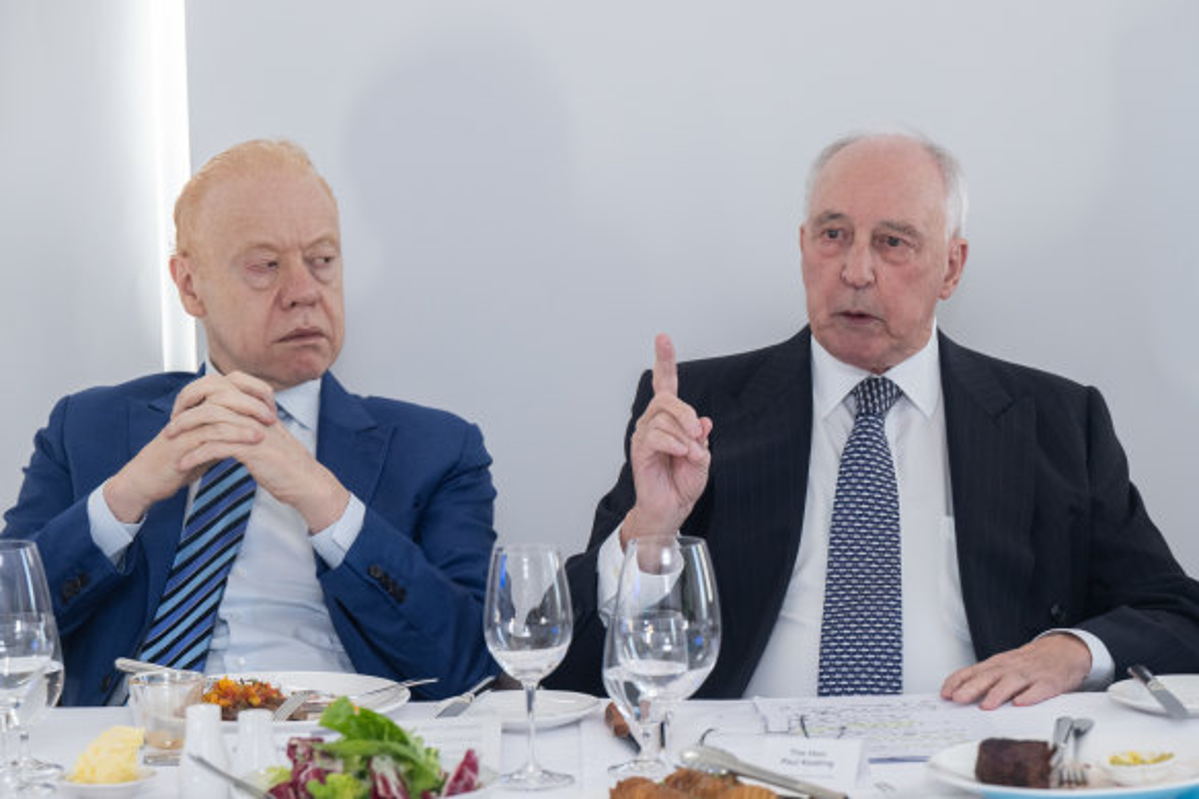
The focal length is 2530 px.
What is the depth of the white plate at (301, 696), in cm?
206.2
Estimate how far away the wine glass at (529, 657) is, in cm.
182.4
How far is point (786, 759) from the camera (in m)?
1.785
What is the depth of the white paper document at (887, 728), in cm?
194.8
